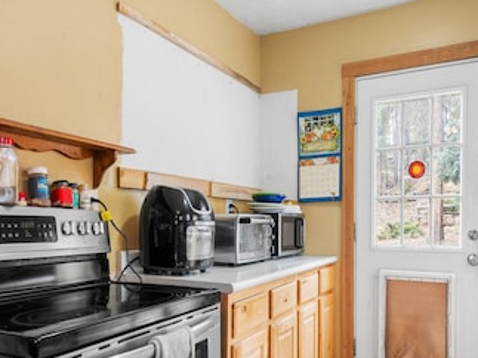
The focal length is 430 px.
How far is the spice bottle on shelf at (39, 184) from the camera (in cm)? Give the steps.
Opposite edges: (36, 166), (39, 206)
Actual size ≈ 13.3 cm
Size in the image = √((39 − 36)² + (206 − 166)²) = 40 px
Distance from the camera = focal length × actual size / size in the image = 430 × 13.3 / 40 = 143.0 cm
